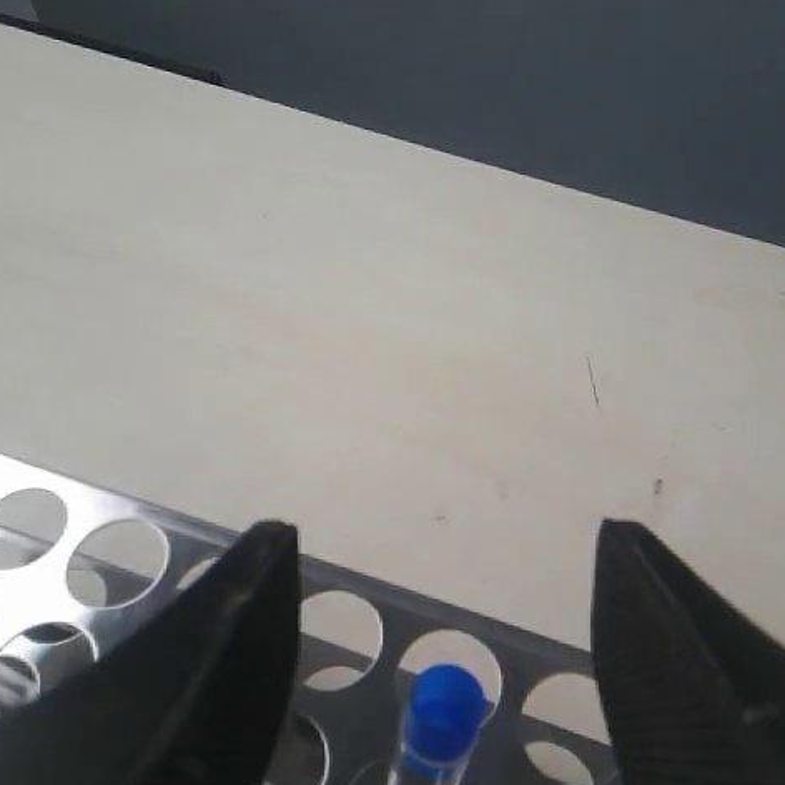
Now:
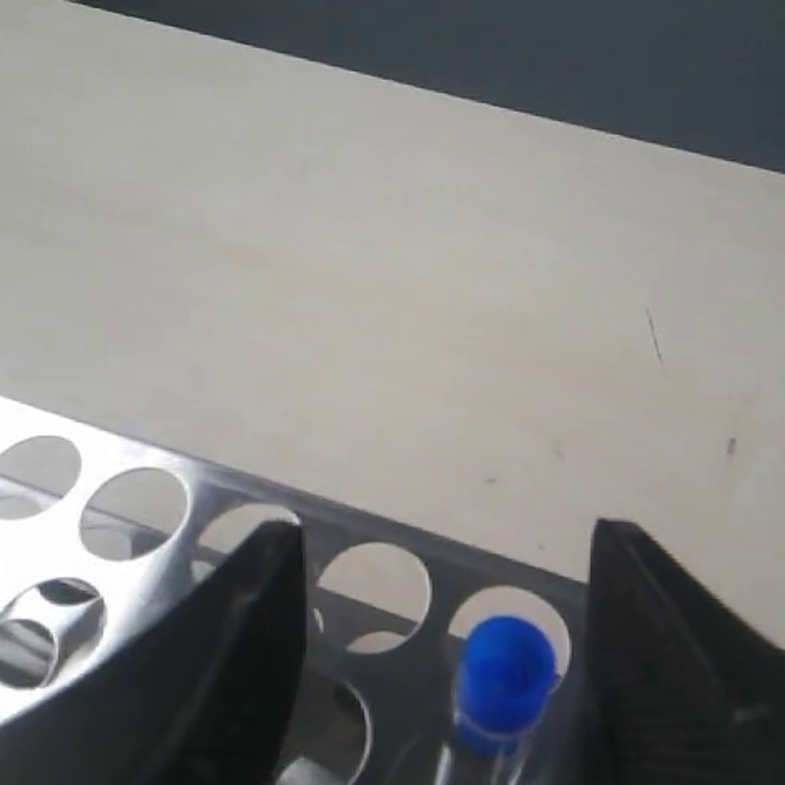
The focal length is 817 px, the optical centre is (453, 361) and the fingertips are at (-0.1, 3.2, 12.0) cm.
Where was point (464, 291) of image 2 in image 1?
[417, 336]
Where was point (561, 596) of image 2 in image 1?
[496, 638]
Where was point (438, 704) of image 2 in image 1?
[388, 734]
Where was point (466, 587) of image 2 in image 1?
[414, 631]
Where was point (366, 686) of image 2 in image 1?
[325, 719]
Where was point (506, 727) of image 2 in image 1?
[443, 757]
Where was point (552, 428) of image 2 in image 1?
[496, 468]
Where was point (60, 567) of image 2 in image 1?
[46, 614]
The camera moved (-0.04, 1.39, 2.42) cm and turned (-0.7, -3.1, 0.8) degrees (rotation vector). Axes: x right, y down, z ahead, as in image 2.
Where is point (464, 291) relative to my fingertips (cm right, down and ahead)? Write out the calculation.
In image 1: (417, 336)
Lens distortion: small
Corrected for the turn = (417, 336) rotated by (0.7, 3.1, -0.8) degrees = (461, 326)
Parallax in y = 326 − 291 = 35 px
Pixels from centre = 326 − 361 = -35 px
Depth = (focal length × move down − pixels from centre × move ahead) ÷ parallax = (817 × 1.39 − (-35) × 2.42) ÷ 35 = (1135.63 − (-84.7)) ÷ 35 = 1220.33 ÷ 35 = 34.9 cm
Right of the camera = (x − centre x) × depth ÷ focal length = (464 − 453) × 34.9 ÷ 817 = 0.5 cm
Down from the camera = (y − centre y) × depth ÷ focal length = (291 − 361) × 34.9 ÷ 817 = -3.0 cm
Offset = (right, down, depth) − fingertips = (0.5, -3.0, 34.9) − (-0.1, 3.2, 12.0) = (0.6, -6.2, 22.9) cm
Between the fingers? no
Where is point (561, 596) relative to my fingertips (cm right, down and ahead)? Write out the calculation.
In image 1: (496, 638)
Lens distortion: small
Corrected for the turn = (496, 638) rotated by (0.7, 3.1, -0.8) degrees = (544, 627)
Parallax in y = 627 − 596 = 31 px
Pixels from centre = 627 − 361 = 266 px
Depth = (focal length × move down − pixels from centre × move ahead) ÷ parallax = (817 × 1.39 − 266 × 2.42) ÷ 31 = (1135.63 − 643.72) ÷ 31 = 491.91 ÷ 31 = 15.9 cm
Right of the camera = (x − centre x) × depth ÷ focal length = (561 − 453) × 15.9 ÷ 817 = 2.1 cm
Down from the camera = (y − centre y) × depth ÷ focal length = (596 − 361) × 15.9 ÷ 817 = 4.6 cm
Offset = (right, down, depth) − fingertips = (2.1, 4.6, 15.9) − (-0.1, 3.2, 12.0) = (2.2, 1.4, 3.9) cm
Between the fingers? no
